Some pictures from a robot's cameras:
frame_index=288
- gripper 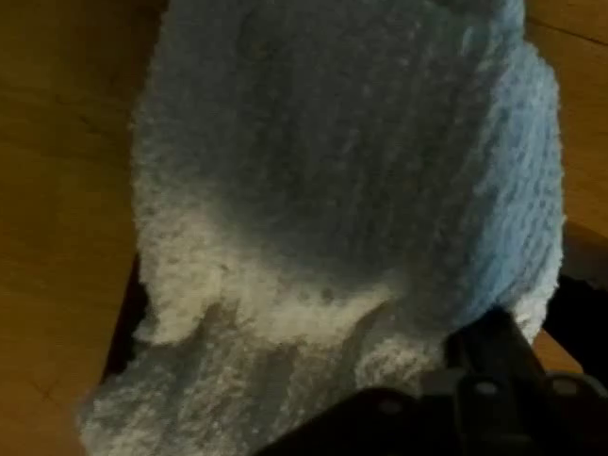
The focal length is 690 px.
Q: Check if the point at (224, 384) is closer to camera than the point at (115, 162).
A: yes
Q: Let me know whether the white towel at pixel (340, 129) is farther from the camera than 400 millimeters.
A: no
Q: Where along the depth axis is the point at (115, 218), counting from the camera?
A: Depth: 303 millimeters.
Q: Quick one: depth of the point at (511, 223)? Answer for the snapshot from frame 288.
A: Its depth is about 159 millimeters.
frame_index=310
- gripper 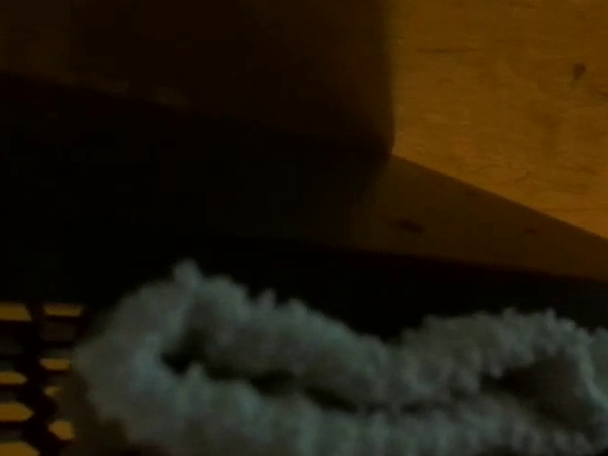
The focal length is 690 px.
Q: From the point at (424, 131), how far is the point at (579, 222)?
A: About 74 millimeters, straight-line.
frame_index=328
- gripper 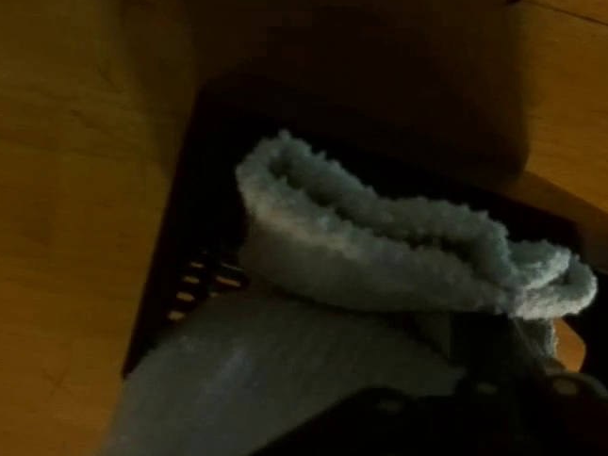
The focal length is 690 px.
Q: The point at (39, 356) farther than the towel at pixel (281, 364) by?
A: Estimated 161 millimeters.
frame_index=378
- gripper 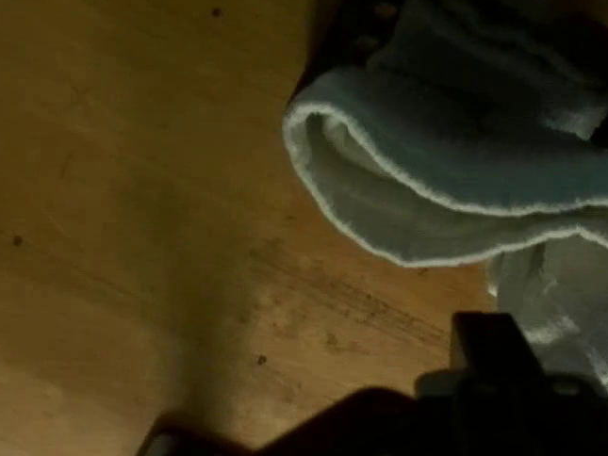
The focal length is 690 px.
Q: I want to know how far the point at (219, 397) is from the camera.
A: I'd estimate 429 millimeters.
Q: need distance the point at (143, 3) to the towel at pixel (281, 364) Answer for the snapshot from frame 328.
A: About 177 millimeters apart.
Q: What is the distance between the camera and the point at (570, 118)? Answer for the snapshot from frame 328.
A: Approximately 292 millimeters.
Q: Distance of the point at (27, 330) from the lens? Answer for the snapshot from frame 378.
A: Around 424 millimeters.
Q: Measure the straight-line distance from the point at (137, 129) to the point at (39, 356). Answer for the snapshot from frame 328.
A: Roughly 115 millimeters.
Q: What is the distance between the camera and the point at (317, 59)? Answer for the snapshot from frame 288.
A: 174 millimeters from the camera.
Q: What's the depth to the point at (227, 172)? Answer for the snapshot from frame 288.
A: It's 179 millimeters away.
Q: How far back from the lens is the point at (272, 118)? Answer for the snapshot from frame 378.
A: Approximately 369 millimeters.
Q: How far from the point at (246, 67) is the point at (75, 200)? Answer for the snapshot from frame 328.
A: Roughly 92 millimeters.
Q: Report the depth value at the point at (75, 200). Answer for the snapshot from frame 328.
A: Approximately 303 millimeters.
